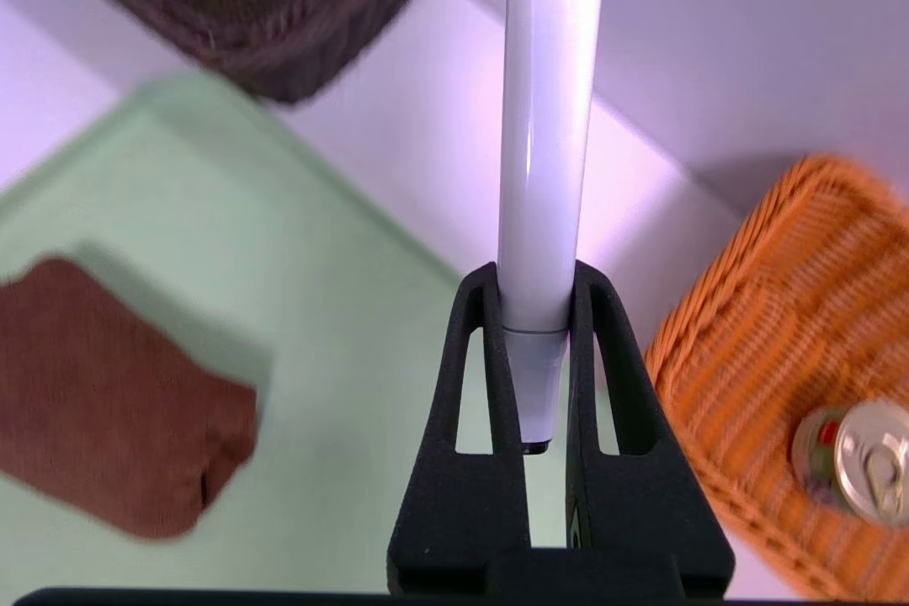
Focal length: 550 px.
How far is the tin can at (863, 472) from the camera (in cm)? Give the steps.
Actual size ≈ 6.5 cm
Opposite edges: (849, 511), (891, 401)
Size in the image = √((891 - 849)² + (511 - 401)²) = 118 px
Depth = focal length × actual size / size in the image = 550 × 6.5 / 118 = 30.3 cm
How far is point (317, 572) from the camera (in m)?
0.268
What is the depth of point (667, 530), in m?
0.066
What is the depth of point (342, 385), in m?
0.292
